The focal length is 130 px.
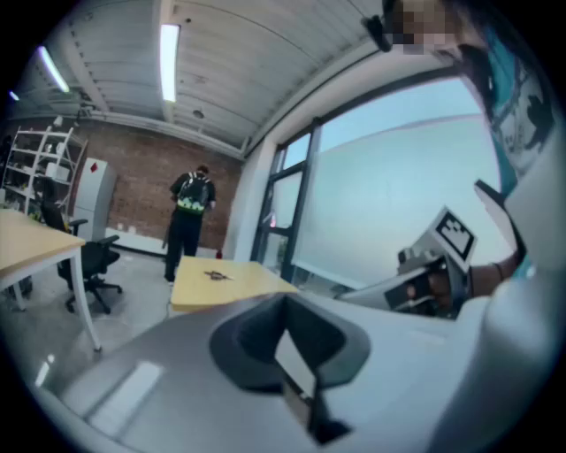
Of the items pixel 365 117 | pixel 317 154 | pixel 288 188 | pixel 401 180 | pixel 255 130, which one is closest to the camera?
pixel 401 180

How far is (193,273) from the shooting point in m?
0.617

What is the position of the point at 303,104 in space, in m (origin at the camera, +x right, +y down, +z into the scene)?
(0.262, -1.557, 1.360)

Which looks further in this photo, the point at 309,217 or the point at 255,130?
the point at 255,130

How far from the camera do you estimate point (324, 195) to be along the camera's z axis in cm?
130.8

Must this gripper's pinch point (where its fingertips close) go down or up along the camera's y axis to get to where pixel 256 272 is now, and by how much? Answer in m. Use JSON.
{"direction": "down", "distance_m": 0.283}

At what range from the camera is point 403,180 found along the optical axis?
72.4 cm

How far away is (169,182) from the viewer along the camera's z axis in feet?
7.217

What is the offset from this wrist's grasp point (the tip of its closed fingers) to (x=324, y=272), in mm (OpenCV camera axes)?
(360, 376, 1031)

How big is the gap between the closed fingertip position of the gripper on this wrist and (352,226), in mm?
1066

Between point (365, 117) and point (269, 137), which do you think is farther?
point (269, 137)

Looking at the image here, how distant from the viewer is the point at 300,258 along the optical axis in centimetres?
140.2

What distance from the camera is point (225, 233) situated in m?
2.959

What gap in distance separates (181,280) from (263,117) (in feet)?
8.834

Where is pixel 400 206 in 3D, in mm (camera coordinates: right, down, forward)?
(796, -130, 735)

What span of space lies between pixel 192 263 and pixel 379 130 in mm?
1833

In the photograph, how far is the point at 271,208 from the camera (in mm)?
2157

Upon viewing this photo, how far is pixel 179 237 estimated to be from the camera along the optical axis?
4.996 ft

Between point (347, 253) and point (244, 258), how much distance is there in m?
1.590

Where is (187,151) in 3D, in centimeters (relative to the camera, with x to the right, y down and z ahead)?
(-211.0, -162.1, 232.8)

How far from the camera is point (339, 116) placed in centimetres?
130.0

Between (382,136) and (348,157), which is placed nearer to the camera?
(382,136)

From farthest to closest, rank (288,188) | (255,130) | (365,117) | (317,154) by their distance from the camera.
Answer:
(255,130) > (288,188) > (317,154) > (365,117)

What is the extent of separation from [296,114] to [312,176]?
1.001 metres

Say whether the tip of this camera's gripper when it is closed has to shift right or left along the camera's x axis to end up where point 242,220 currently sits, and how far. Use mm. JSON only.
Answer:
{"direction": "left", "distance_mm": 651}

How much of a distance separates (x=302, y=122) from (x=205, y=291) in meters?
2.262

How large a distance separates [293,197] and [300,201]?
314 mm
